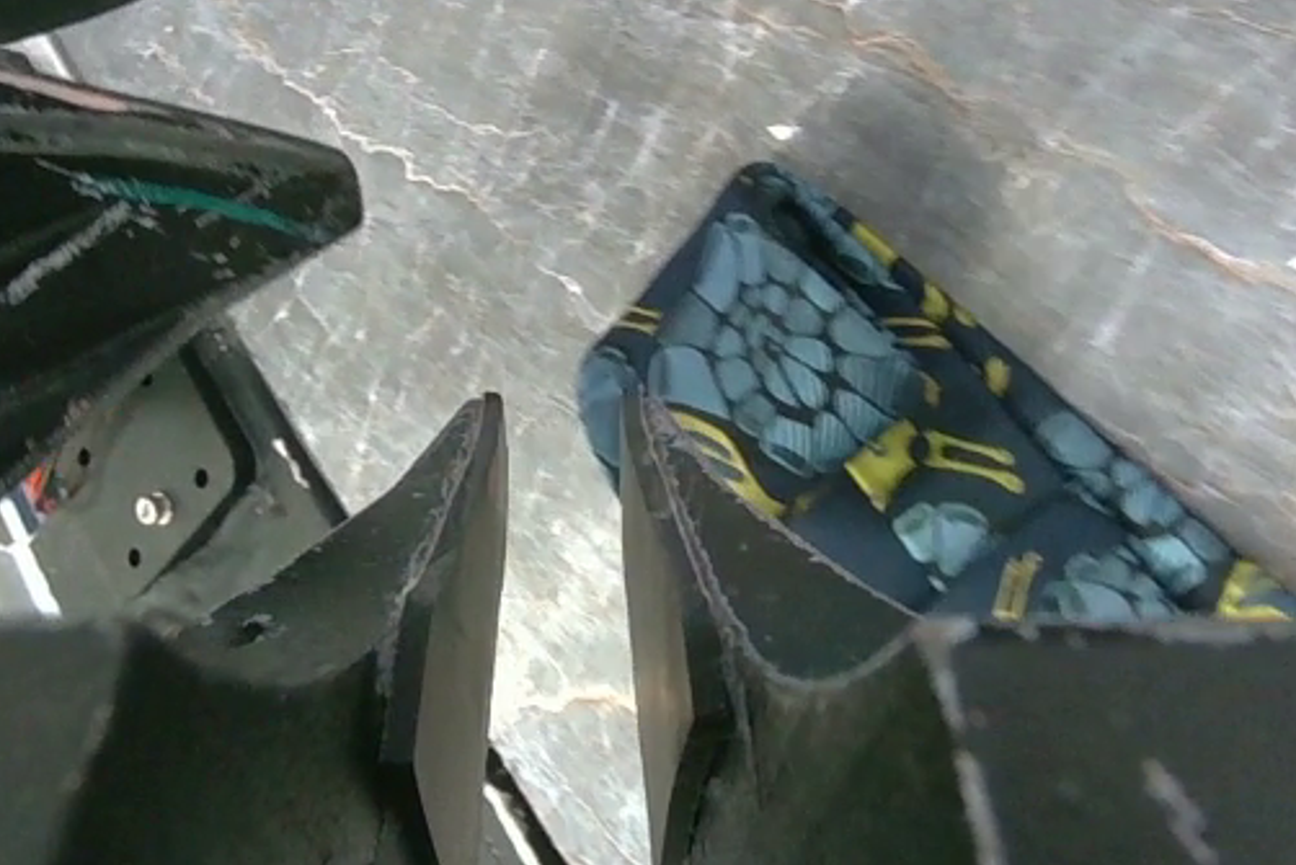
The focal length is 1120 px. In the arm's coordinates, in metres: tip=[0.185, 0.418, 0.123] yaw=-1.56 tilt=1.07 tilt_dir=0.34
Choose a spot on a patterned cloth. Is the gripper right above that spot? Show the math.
Patterned cloth: pixel (871, 419)
Going straight down, the gripper lands at: (712, 417)
Offset right in the picture ≈ 0.024 m
Offset up in the picture ≈ 0.000 m
Picture right, in the arm's axes = (cos(yaw), sin(yaw)) = (cos(-1.56), sin(-1.56)) = (0.011, -1.000)
Picture up, in the arm's axes = (-sin(yaw), cos(yaw)) = (1.000, 0.011)
Move = offset right * picture right + offset up * picture up = 0.024 * (0.011, -1.000) + 0.000 * (1.000, 0.011) = (0.000, -0.024) m
New position = tip + move = (0.185, 0.418) + (0.000, -0.024) = (0.185, 0.394) m
Length of the move = sqrt(0.000^2 + (-0.024)^2) = 0.024 m
Lined up (within 0.02 m)? 0.024 >= 0.02, so no
